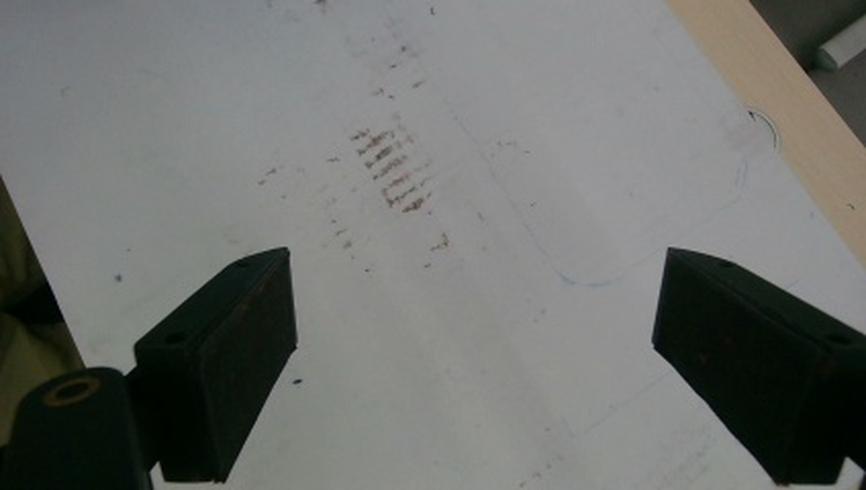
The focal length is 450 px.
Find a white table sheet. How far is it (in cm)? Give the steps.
Location: (460, 123)
Opposite edges: (35, 245), (846, 245)
Apparent size = 846 − 35 = 811 px
Real size ≈ 58.0 cm
Depth = focal length × real size / apparent size = 450 × 58.0 / 811 = 32.2 cm
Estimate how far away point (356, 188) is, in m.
0.317
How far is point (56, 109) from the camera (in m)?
0.318
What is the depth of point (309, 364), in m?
0.293
